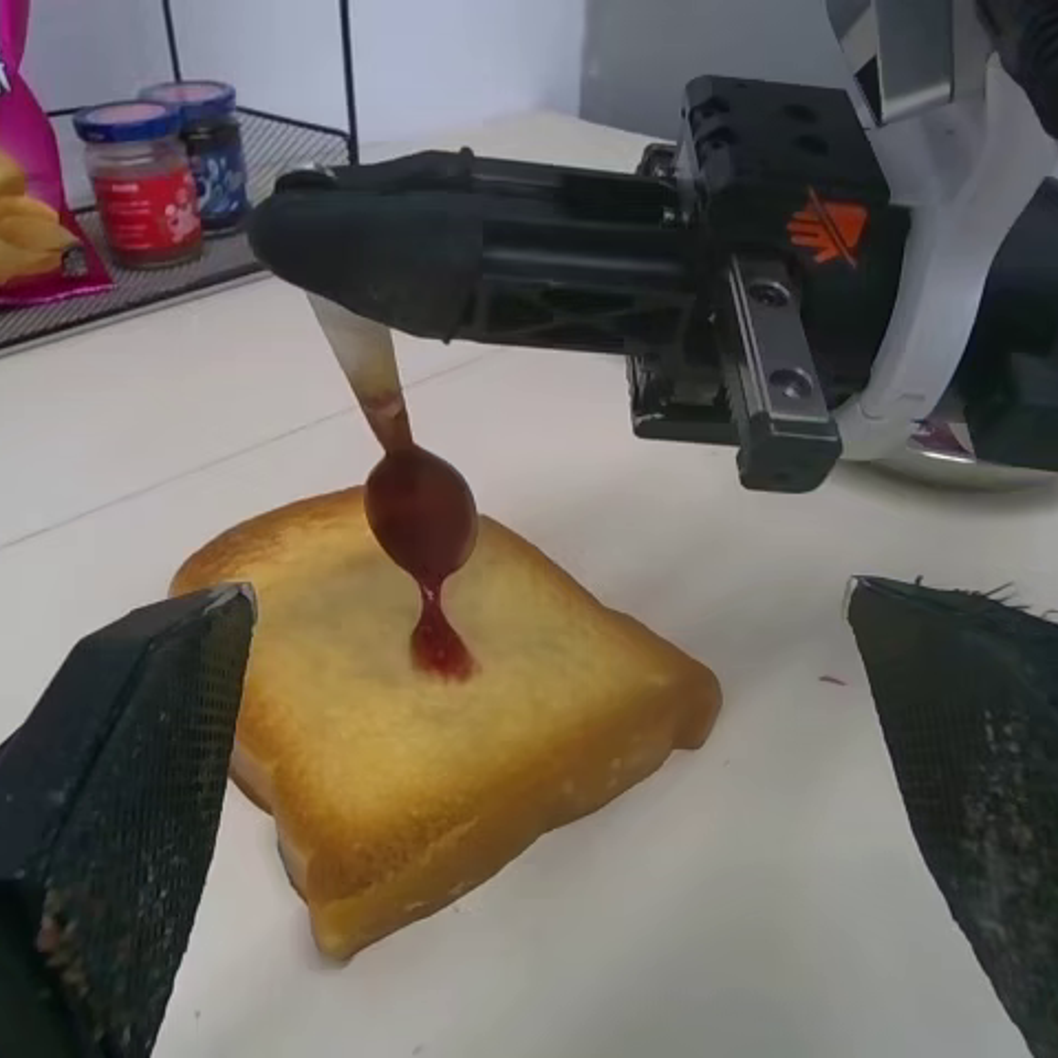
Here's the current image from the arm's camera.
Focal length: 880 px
Query: how wide the jar located at (137,159) is? A rough figure will do.
Result: My estimate is 56 millimeters.
Query: Along whichever side is longest, how long is the jar located at (137,159)? A rough figure will do.
Result: That's around 92 millimeters.
Query: How far is the jar located at (137,159) from where the picture was taken? A rough figure will do.
Result: 484 millimeters or so.
